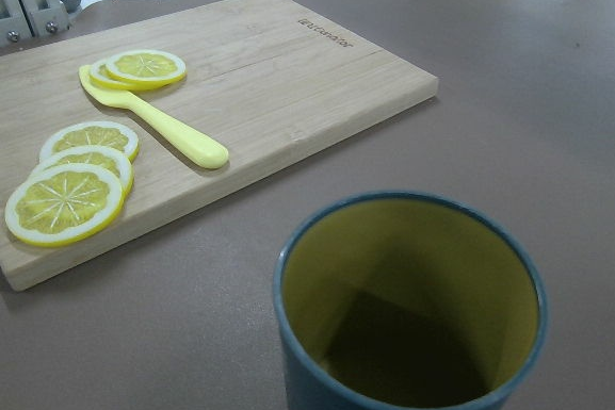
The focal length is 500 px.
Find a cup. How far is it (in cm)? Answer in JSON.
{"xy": [410, 307], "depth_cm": 21.0}
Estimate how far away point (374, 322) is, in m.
0.220
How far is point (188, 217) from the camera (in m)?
0.299
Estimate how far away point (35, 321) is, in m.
0.243
